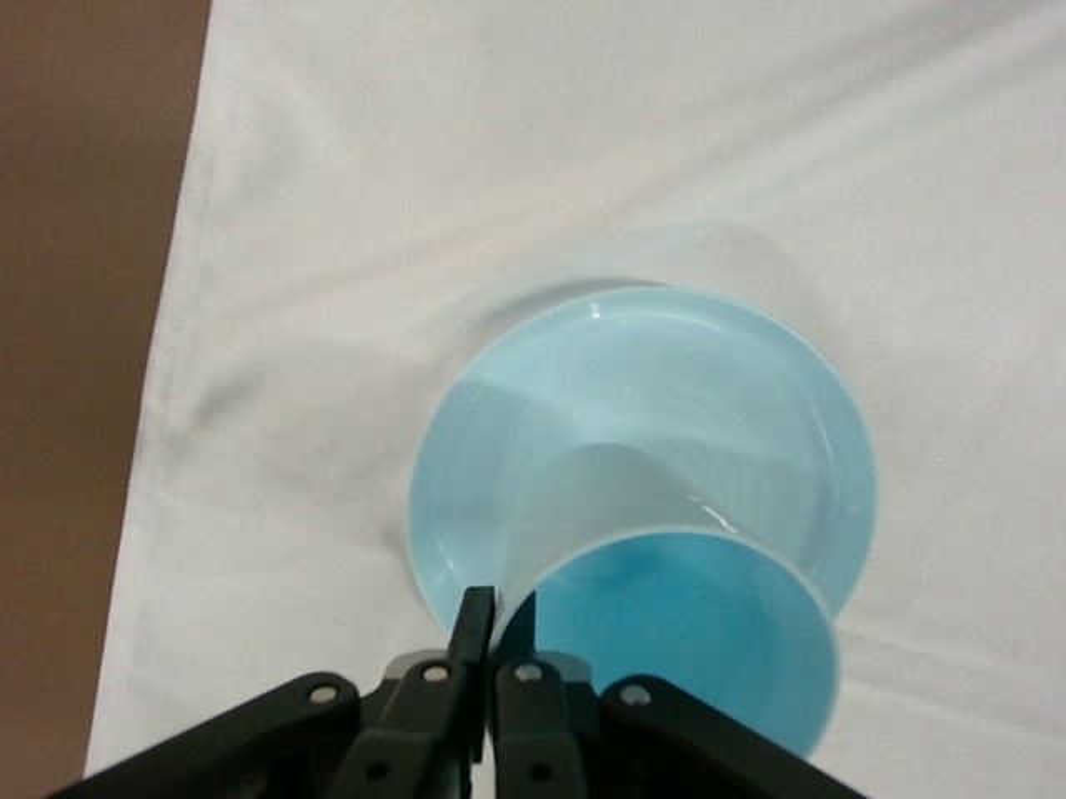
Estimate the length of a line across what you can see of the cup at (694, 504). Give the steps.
Physical size ≈ 18.8 cm
Edges: (433, 420), (864, 559)
Apparent size = √((864 - 433)² + (559 - 420)²) = 453 px
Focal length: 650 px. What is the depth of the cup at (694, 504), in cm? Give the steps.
Distance from the camera = focal length × physical size / apparent size = 650 × 18.8 / 453 = 27.0 cm
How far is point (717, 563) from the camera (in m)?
0.218
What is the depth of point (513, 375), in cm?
25.0
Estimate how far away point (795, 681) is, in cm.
16.9
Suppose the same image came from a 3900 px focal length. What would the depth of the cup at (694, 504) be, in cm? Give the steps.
Distance from the camera = focal length × physical size / apparent size = 3900 × 18.8 / 453 = 161.9 cm
